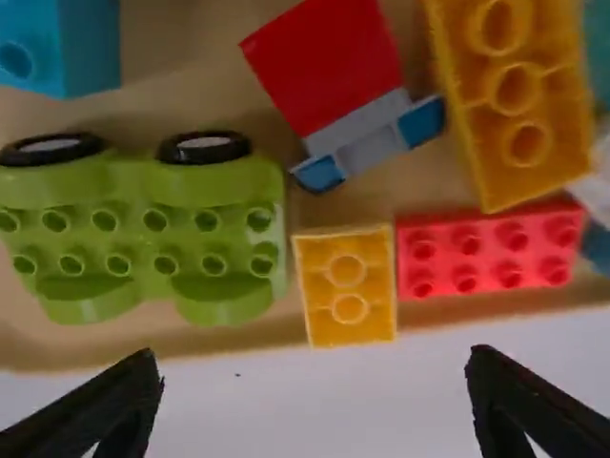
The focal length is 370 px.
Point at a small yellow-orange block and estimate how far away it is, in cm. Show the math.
Location: (345, 287)
Opposite edges: (302, 291), (394, 281)
Size in the image = sqrt((394 - 302)^2 + (291 - 281)^2) = 93 px
True size: about 3.1 cm
Depth = focal length * true size / size in the image = 370 * 3.1 / 93 = 12.3 cm
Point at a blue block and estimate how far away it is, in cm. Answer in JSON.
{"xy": [67, 49], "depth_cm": 9.1}
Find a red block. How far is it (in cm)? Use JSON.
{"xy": [488, 250], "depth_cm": 13.2}
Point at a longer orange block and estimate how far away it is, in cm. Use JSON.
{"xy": [515, 91], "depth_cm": 9.9}
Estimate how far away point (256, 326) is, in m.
0.162
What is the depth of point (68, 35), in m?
0.090
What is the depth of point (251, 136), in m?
0.126
